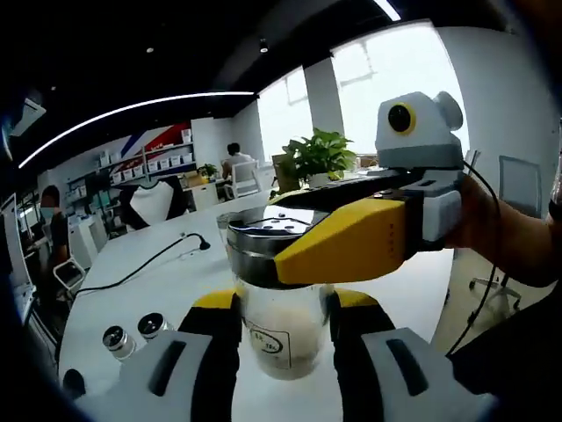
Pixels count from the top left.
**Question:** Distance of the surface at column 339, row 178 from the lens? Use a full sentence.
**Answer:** As far as I can tell, the surface at column 339, row 178 is 0.91 meters from the camera.

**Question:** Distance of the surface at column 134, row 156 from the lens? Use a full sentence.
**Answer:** As far as I can tell, the surface at column 134, row 156 is 3.58 meters from the camera.

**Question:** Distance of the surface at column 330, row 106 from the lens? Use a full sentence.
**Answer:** As far as I can tell, the surface at column 330, row 106 is 2.52 meters from the camera.

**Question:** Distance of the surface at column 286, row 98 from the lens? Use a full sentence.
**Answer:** As far as I can tell, the surface at column 286, row 98 is 3.27 meters from the camera.

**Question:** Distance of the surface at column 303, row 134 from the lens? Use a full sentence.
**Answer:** As far as I can tell, the surface at column 303, row 134 is 3.23 meters from the camera.

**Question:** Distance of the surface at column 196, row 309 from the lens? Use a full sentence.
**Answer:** As far as I can tell, the surface at column 196, row 309 is 0.08 meters from the camera.

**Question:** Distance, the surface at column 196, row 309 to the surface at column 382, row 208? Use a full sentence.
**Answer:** In the real scene, the surface at column 196, row 309 and the surface at column 382, row 208 are separated by 0.10 meters, point to point.

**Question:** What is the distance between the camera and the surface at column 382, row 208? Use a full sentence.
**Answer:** The surface at column 382, row 208 appears at a camera distance of 0.05 meters.

